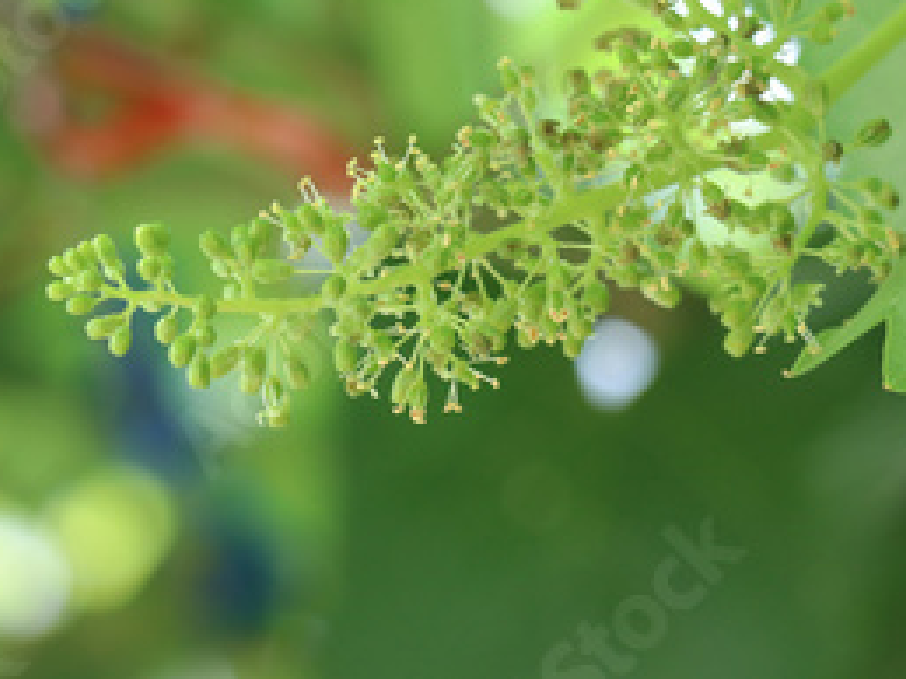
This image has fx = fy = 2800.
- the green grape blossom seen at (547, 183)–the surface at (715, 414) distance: 17.4 centimeters
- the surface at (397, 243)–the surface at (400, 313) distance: 0.8 centimeters
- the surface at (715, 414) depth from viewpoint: 49.7 centimeters
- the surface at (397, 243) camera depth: 33.0 centimeters
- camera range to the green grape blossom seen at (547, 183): 33.1 centimeters
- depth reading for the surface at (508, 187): 32.7 centimeters
